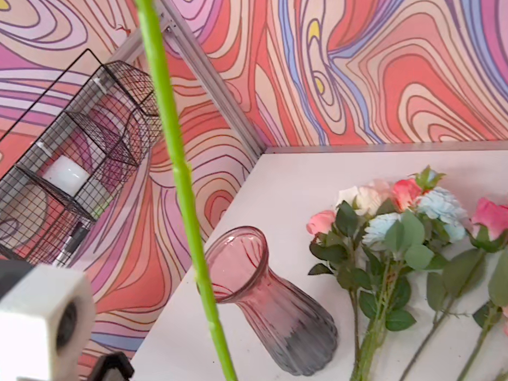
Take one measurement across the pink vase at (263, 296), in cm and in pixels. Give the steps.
True size ~ 22.2 cm
Edge pixels: (216, 239), (322, 367)
Apparent size = sqrt((322 - 216)**2 + (367 - 239)**2) = 166 px
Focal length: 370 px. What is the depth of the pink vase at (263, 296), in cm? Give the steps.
Depth = focal length * true size / apparent size = 370 * 22.2 / 166 = 49.5 cm
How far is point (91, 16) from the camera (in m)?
0.698
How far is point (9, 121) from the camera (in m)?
0.634
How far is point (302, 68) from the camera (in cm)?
72.8
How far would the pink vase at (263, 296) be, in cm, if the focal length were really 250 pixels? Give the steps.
Depth = focal length * true size / apparent size = 250 * 22.2 / 166 = 33.4 cm
